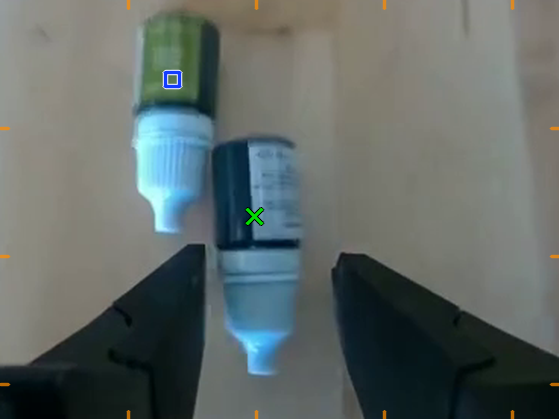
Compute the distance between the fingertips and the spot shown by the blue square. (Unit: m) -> 0.050 m away.
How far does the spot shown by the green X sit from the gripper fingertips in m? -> 0.013 m away.
